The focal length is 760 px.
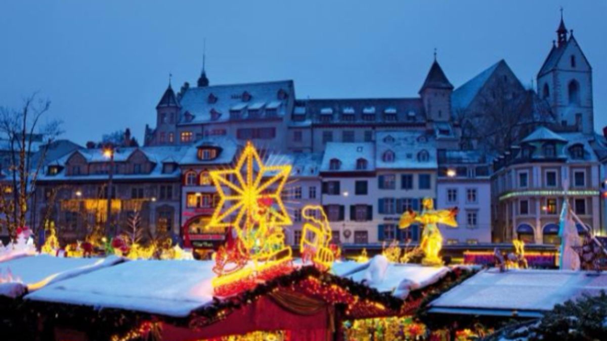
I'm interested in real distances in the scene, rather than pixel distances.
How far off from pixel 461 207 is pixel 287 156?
1369 cm

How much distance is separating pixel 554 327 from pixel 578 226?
149ft

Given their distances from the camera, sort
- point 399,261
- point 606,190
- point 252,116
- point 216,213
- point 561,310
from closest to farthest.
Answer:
point 561,310 < point 216,213 < point 399,261 < point 606,190 < point 252,116

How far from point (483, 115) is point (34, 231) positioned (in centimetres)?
4386

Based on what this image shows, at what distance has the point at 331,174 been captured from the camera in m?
54.5

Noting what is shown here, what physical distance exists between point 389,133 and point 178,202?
1664cm

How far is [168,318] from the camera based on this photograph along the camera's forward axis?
34.6 ft

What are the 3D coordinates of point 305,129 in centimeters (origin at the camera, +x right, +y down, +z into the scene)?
(21, -383, 7088)

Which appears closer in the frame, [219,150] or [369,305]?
[369,305]

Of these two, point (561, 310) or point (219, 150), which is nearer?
point (561, 310)

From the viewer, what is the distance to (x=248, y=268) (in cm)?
1136

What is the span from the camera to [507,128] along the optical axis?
72.9m

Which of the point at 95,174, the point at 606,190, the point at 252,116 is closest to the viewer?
the point at 606,190

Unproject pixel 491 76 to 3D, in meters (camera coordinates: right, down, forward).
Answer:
(19.11, -9.57, 77.12)

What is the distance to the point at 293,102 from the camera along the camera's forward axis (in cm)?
7400

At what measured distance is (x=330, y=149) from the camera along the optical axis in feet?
186

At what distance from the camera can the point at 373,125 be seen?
71.9 metres

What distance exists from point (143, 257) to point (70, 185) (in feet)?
126

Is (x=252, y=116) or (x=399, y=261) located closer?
(x=399, y=261)

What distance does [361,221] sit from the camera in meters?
53.4

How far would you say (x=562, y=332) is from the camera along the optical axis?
18.3ft

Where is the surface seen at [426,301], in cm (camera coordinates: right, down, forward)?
(205, 220, 1270)

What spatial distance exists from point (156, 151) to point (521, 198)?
2843 cm
